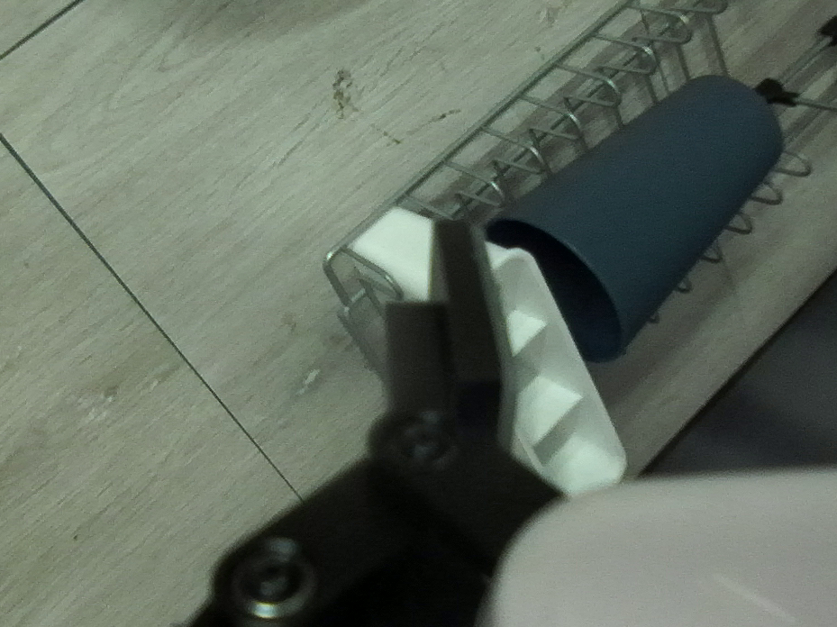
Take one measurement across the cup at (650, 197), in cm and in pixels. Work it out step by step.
Real size ~ 7.3 cm
Opposite edges: (603, 140), (699, 257)
Size in pixels = sqrt((699 - 603)**2 + (257 - 140)**2) = 151 px
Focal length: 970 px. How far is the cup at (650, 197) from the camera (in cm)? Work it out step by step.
Distance from the camera = focal length * real size / size in pixels = 970 * 7.3 / 151 = 46.9 cm
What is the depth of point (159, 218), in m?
0.420
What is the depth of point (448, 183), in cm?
49.6
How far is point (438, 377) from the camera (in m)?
0.123
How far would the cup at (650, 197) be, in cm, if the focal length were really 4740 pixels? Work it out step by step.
Distance from the camera = focal length * real size / size in pixels = 4740 * 7.3 / 151 = 229.2 cm
